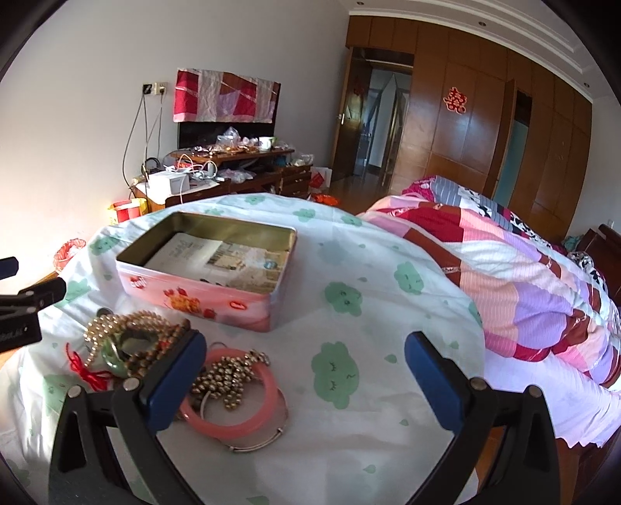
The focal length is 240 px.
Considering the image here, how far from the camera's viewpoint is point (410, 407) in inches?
6.53

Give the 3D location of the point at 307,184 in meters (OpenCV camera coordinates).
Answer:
(0.039, -0.748, 2.135)

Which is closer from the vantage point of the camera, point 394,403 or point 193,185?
point 394,403

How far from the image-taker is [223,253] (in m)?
0.331

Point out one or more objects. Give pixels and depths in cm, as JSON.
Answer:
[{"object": "tin", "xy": [209, 272], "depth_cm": 29.1}]

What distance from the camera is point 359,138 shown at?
11.519 feet

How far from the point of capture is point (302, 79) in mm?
1901

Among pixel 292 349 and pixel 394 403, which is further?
pixel 292 349

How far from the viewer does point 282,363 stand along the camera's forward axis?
7.88 inches

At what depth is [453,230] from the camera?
66.3cm

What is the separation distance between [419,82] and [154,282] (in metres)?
3.276

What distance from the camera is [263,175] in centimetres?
165.6

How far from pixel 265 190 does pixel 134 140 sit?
41.22 inches

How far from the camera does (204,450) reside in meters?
0.119

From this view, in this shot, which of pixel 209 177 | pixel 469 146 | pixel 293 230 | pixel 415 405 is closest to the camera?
pixel 415 405

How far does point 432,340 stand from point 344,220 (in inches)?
11.93

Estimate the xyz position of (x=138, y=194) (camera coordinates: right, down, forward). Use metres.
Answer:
(-1.009, -0.431, 1.160)

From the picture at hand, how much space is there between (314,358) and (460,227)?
0.732 metres
